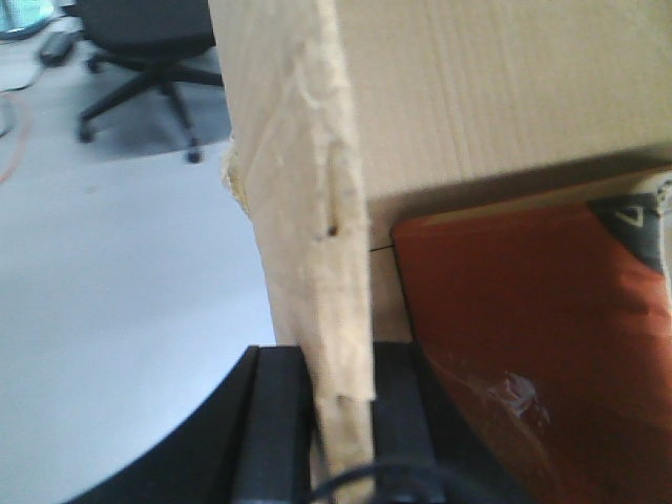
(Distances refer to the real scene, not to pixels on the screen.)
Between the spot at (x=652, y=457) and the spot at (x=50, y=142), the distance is 1.354 m.
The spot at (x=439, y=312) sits 0.268 m from the camera.
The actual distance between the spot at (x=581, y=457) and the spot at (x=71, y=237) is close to 1.149 m.
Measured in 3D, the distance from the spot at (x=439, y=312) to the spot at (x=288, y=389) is 0.190 m.
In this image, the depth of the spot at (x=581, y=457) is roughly 0.232 m.
